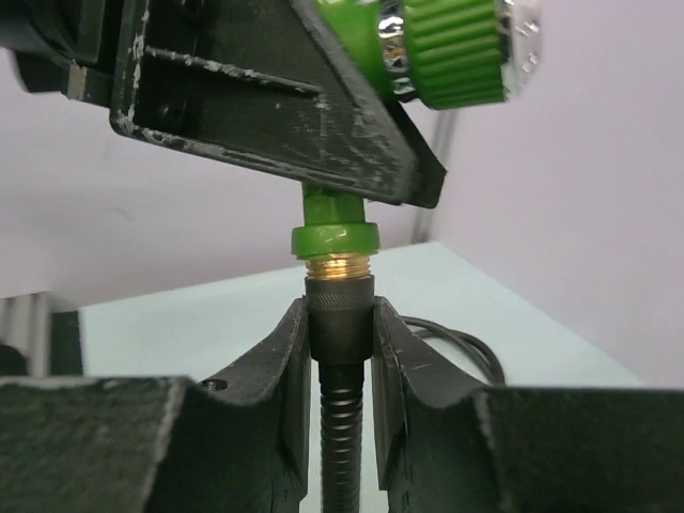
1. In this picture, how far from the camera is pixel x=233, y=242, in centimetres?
Somewhere near 75.0 cm.
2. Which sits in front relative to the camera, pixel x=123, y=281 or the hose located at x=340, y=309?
I'd say the hose located at x=340, y=309.
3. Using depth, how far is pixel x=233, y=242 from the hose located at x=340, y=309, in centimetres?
65.7 cm
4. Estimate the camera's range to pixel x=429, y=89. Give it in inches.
Somewhere near 4.3 in.
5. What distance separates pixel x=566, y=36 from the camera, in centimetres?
62.4 cm.
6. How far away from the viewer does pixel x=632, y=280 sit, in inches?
It's about 23.8 in away.
